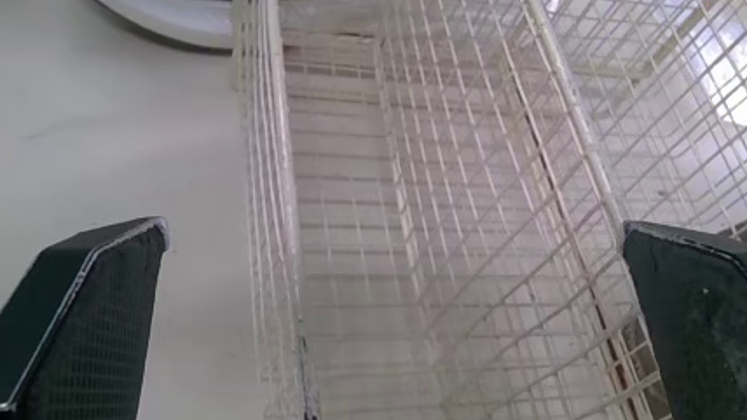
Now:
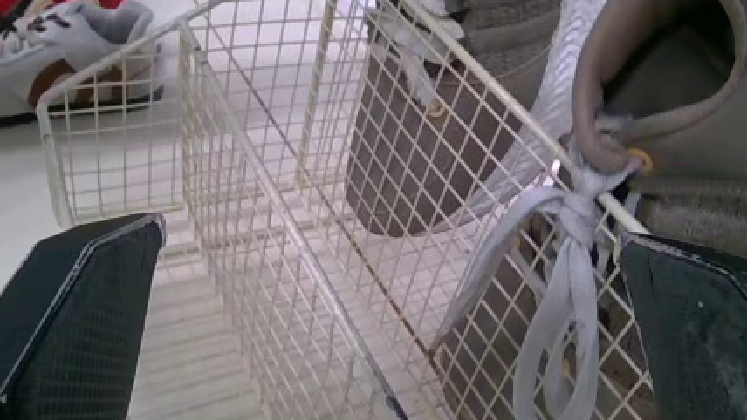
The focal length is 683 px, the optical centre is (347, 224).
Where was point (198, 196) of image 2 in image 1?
[399, 28]
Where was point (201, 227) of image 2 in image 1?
[392, 66]
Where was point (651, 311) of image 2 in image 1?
on the gripper
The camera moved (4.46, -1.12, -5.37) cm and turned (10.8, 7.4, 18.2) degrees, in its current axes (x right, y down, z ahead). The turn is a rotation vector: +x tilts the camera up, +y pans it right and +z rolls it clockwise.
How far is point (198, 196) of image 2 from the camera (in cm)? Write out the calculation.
Match in image 1: (399, 28)
Lens distortion: small
Without the rotation = (399, 28) rotated by (-10.8, -7.4, -18.2) degrees = (270, 167)
Disparity in x = 270 − 198 = 72 px
Pixels from centre = 270 − 347 = -77 px
Depth = (focal length × move right − pixels from centre × move ahead) ÷ disparity = (683 × 4.46 − (-77) × (-5.37)) ÷ 72 = (3046.18 − 413.49) ÷ 72 = 2632.69 ÷ 72 = 36.6 cm
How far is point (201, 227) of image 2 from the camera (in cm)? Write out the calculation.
Match in image 1: (392, 66)
Lens distortion: small
Without the rotation = (392, 66) rotated by (-10.8, -7.4, -18.2) degrees = (274, 203)
Disparity in x = 274 − 201 = 73 px
Pixels from centre = 274 − 347 = -73 px
Depth = (focal length × move right − pixels from centre × move ahead) ÷ disparity = (683 × 4.46 − (-73) × (-5.37)) ÷ 73 = (3046.18 − 392.01) ÷ 73 = 2654.17 ÷ 73 = 36.4 cm
